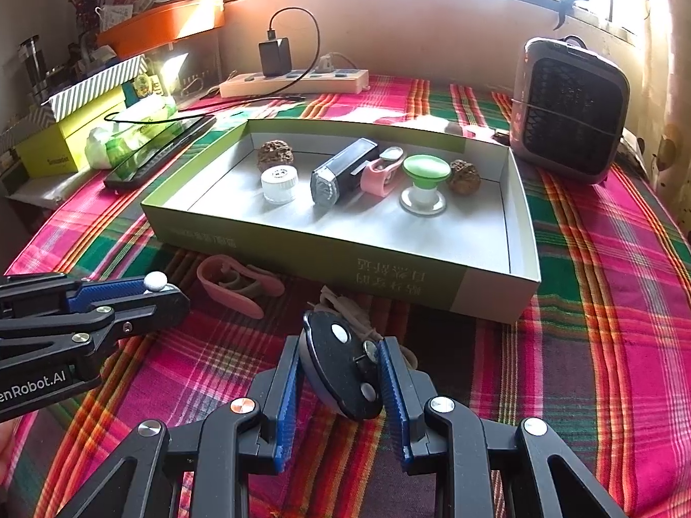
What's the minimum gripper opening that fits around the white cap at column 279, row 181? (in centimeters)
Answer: roughly 2.6 centimetres
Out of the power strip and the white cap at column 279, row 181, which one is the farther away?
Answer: the power strip
